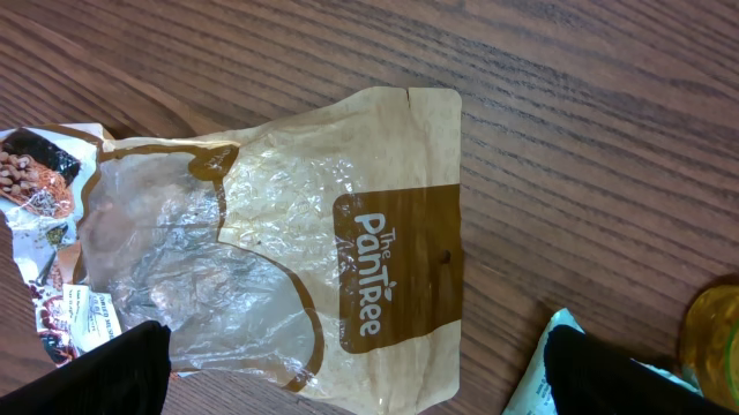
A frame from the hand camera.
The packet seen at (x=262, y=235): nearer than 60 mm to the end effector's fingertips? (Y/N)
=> N
